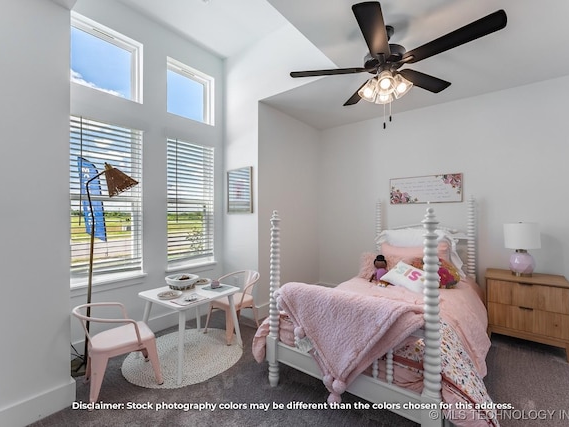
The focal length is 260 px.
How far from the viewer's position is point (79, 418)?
1.71m

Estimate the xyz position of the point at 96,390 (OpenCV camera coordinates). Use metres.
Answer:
(-1.25, 1.18, 1.80)

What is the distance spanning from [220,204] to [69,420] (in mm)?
2479

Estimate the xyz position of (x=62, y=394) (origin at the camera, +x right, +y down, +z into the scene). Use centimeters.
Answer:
(-147, 120, 179)

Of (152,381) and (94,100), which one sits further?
(94,100)

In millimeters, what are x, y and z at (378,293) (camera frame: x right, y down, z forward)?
(838, 709, 2300)

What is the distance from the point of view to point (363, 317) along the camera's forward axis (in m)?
1.51

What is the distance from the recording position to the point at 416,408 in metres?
1.37

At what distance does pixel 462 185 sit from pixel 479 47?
59.0 inches

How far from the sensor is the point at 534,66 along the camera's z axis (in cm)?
236

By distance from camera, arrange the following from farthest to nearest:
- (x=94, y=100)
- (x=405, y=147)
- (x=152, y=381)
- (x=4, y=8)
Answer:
(x=405, y=147)
(x=94, y=100)
(x=152, y=381)
(x=4, y=8)

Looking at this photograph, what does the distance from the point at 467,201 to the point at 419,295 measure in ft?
5.08

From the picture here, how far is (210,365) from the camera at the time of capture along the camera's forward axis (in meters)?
2.25

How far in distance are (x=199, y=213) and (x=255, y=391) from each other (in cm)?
222

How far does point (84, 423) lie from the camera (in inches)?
65.9

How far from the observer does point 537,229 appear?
2387mm

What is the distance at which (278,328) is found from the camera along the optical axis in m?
2.00

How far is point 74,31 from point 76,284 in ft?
7.70

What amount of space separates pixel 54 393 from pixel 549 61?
4664 millimetres

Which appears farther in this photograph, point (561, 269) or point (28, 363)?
point (561, 269)

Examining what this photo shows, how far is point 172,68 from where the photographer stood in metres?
3.25

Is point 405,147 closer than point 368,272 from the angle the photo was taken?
No

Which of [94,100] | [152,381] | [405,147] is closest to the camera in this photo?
[152,381]
